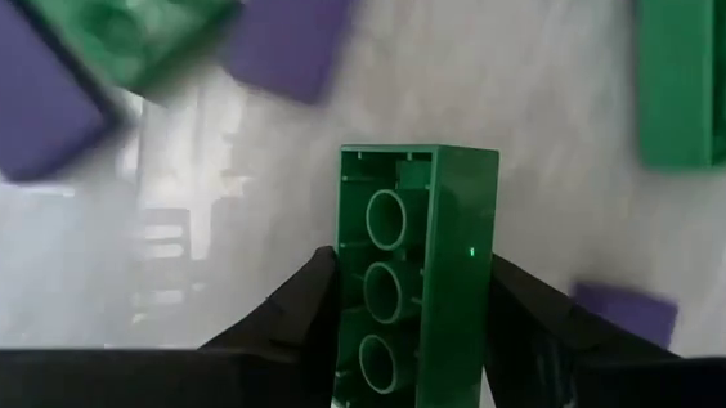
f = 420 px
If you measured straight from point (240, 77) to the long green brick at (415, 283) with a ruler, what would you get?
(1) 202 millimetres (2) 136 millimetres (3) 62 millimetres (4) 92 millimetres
(3) 62 millimetres
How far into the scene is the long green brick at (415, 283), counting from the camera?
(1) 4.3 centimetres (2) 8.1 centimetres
(2) 8.1 centimetres
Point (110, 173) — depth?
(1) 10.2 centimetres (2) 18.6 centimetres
(1) 10.2 centimetres
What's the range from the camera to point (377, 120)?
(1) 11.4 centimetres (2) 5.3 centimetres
(1) 11.4 centimetres
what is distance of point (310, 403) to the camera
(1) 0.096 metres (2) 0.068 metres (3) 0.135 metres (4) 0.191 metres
(2) 0.068 metres
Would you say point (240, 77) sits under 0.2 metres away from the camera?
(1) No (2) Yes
(2) Yes
